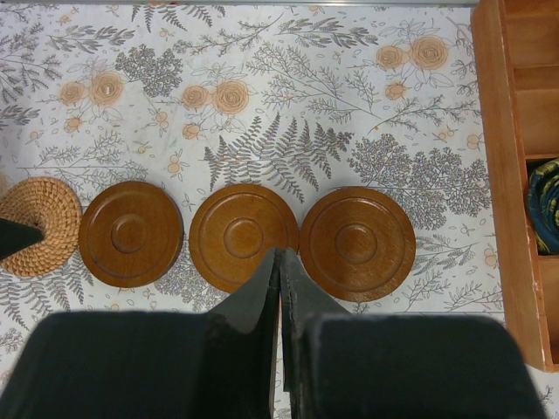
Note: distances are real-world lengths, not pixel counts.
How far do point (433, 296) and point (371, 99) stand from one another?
207mm

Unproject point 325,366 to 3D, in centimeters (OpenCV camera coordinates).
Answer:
(0.4, 1.4, 3.2)

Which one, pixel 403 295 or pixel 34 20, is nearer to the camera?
pixel 403 295

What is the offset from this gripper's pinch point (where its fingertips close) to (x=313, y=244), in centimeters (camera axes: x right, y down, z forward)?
(3.0, 1.2, 18.0)

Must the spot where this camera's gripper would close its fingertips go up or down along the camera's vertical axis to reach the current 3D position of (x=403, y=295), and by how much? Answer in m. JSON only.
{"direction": "down", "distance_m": 0.059}

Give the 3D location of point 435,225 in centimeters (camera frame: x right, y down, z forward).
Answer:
(14.9, 1.2, 33.1)

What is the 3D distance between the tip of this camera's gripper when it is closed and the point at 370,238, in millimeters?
198

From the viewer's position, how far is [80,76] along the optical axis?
39.0 cm

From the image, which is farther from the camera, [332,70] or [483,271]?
[332,70]

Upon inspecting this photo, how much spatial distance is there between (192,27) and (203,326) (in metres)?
0.429

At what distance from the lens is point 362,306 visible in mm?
326

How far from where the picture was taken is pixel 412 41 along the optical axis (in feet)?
1.188

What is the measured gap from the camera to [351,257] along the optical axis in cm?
32.7

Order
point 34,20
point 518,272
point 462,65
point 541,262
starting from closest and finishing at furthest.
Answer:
point 518,272 < point 541,262 < point 462,65 < point 34,20

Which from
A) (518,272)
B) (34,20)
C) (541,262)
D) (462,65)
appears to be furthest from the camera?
(34,20)

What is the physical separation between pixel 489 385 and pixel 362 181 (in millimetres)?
324

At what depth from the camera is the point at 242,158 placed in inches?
14.11

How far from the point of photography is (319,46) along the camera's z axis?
37.0 centimetres

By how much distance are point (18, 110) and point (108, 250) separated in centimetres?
20.7

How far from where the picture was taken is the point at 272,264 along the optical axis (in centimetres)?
12.1

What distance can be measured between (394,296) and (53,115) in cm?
41.8

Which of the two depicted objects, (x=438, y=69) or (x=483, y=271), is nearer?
(x=483, y=271)

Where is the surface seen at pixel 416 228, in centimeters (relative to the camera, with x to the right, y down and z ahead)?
(13.0, 1.4, 33.2)

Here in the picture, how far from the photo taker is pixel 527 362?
28.3cm

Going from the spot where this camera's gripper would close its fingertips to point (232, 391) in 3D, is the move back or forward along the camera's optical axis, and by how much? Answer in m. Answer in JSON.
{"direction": "back", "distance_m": 0.108}

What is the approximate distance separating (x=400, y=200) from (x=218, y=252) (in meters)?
0.187

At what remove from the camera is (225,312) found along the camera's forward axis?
0.266ft
